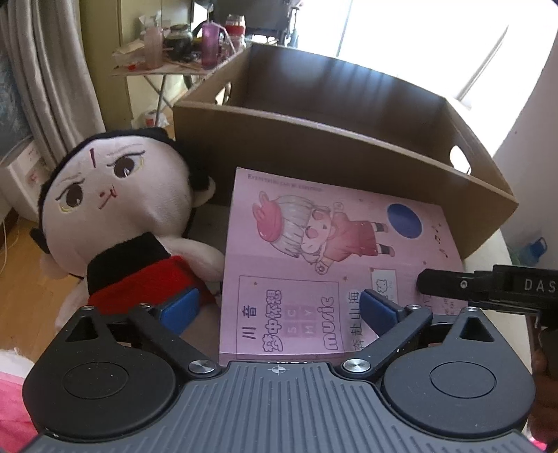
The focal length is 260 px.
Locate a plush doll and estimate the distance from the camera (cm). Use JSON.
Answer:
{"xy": [115, 195], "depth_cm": 14.7}

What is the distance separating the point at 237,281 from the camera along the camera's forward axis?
0.452ft

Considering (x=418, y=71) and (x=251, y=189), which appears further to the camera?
(x=418, y=71)

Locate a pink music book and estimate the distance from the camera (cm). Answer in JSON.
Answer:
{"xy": [314, 244], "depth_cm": 16.0}

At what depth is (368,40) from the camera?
1.782 metres

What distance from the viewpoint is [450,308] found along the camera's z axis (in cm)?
16.0

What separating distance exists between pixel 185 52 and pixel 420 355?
1.054 metres

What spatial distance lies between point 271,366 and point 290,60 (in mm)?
446

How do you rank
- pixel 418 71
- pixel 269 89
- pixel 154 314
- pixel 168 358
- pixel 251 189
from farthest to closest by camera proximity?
pixel 418 71 → pixel 269 89 → pixel 251 189 → pixel 154 314 → pixel 168 358

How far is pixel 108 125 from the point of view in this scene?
110.6 centimetres

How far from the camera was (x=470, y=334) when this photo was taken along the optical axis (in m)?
0.073

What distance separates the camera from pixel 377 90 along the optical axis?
384mm

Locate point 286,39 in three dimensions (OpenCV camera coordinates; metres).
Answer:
(0.038, -1.049, 1.156)

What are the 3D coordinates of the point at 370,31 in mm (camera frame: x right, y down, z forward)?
(798, -1756, 1701)

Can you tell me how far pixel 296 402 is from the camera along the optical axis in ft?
0.160

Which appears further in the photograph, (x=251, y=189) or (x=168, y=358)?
(x=251, y=189)

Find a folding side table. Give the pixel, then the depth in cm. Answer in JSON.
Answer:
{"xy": [174, 59], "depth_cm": 76.3}

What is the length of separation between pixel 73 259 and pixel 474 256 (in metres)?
0.438

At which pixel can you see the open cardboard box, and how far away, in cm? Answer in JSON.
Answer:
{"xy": [314, 139], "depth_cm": 19.7}

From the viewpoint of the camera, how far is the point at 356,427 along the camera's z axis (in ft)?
0.132

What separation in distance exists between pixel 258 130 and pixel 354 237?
0.111 meters
